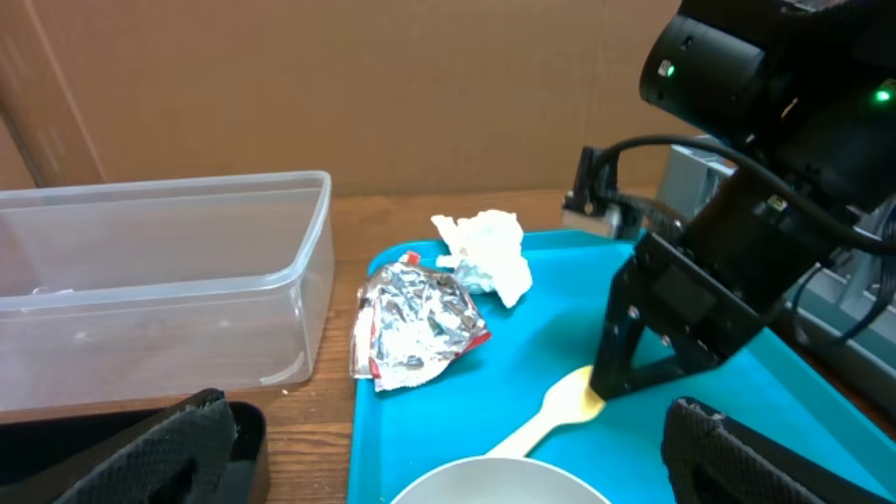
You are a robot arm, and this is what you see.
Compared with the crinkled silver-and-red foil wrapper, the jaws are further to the right in the image.
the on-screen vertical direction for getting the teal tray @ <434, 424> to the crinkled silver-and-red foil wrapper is up
